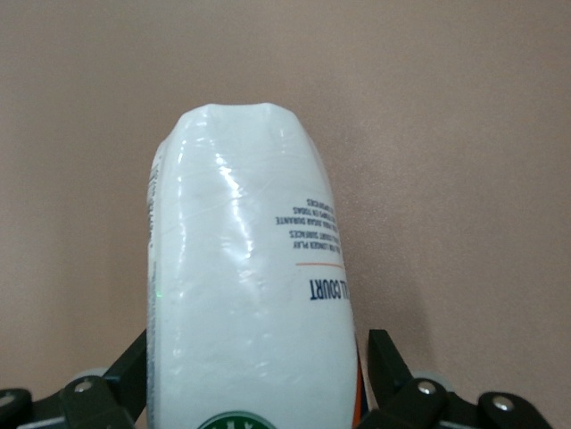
### Tell me how far it is between the point at (508, 39) and the point at (293, 40). Measure in cm. Leave out the unit.
11.8

### Tell me how far it is between the point at (147, 242) and the point at (212, 21). Measure in cm. Leave out the unit.
15.2

### Tell me how far it is between the point at (138, 85) and the point at (263, 380). Measure in cm. Leave out the unit.
20.7

### Please report the distance between the lens and the point at (293, 40). Measure in cm. Leave out the unit.
21.1

